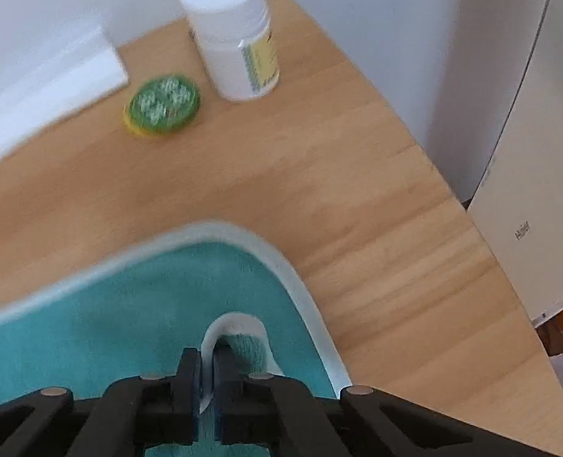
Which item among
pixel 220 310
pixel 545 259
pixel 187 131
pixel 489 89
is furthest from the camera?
pixel 489 89

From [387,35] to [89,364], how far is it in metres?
0.368

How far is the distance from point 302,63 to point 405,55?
0.691ft

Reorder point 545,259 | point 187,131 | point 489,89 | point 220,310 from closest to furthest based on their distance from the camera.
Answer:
1. point 220,310
2. point 187,131
3. point 545,259
4. point 489,89

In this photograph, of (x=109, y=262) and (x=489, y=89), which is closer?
(x=109, y=262)

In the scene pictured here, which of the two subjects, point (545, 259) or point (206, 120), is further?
point (545, 259)

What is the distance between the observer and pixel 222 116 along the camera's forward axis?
0.250m

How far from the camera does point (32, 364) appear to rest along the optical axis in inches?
7.66

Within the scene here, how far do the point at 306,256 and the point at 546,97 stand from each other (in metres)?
0.254

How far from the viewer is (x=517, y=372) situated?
0.570 feet

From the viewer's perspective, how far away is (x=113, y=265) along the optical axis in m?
0.214

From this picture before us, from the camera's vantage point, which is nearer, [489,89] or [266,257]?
[266,257]

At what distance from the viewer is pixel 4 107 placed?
0.875 feet

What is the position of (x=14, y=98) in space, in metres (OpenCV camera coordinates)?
(-0.182, -0.095, 0.266)

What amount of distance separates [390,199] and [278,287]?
0.070 m

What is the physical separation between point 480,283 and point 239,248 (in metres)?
0.114

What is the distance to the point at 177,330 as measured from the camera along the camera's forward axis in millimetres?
195

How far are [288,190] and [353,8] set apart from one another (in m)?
0.218

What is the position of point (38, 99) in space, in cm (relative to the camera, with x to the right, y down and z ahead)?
(-16.1, -9.1, 26.6)

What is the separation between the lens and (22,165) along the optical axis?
25.5 centimetres

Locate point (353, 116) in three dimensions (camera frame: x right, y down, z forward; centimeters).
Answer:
(4.0, -6.1, 24.1)

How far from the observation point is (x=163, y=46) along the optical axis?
28.2 cm

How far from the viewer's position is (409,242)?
206 millimetres
